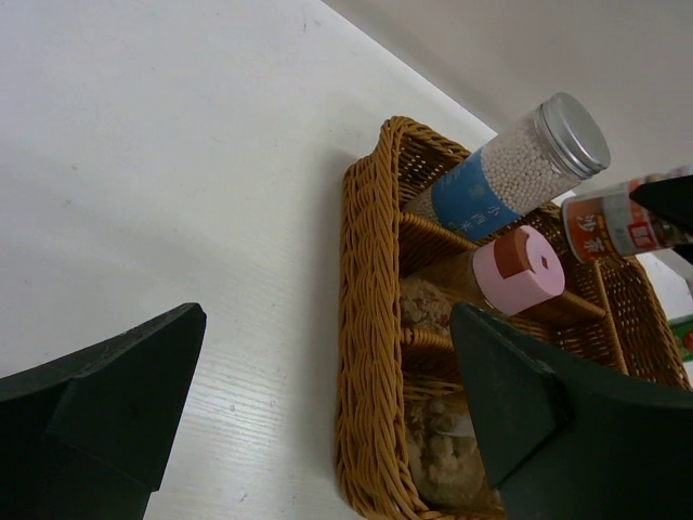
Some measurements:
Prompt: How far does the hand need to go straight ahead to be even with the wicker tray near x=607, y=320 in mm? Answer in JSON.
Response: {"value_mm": 129}

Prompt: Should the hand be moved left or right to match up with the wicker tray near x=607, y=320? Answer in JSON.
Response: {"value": "right"}

